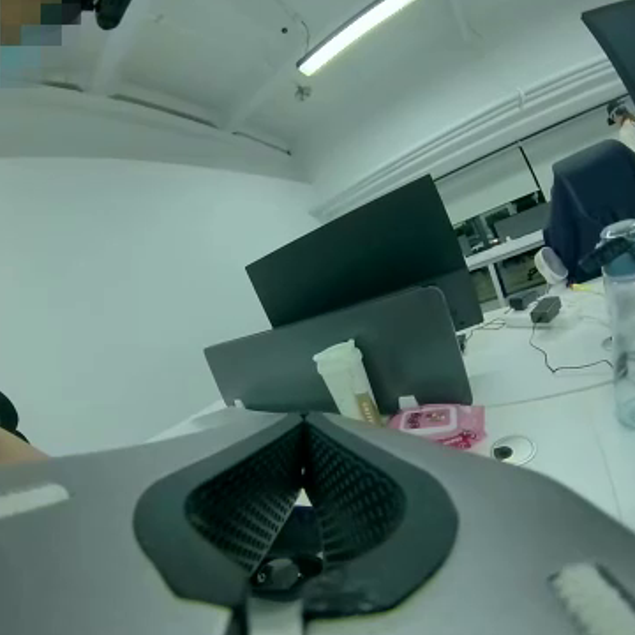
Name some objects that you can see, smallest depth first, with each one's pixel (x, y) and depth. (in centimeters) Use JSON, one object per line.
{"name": "pink wipes package", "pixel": [463, 427], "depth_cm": 36.1}
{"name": "white cup", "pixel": [341, 366], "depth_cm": 46.9}

